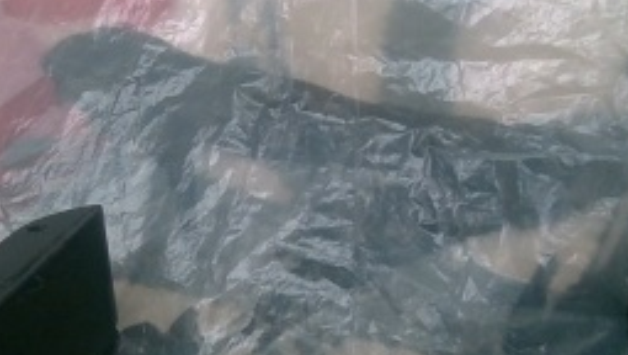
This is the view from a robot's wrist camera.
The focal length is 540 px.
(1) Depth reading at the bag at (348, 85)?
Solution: 5.3 inches.
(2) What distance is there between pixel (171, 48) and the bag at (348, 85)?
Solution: 1.9 inches.
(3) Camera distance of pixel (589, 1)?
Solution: 5.5 inches.
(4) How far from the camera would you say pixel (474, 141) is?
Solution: 5.1 inches.
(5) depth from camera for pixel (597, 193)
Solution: 4.9 inches.
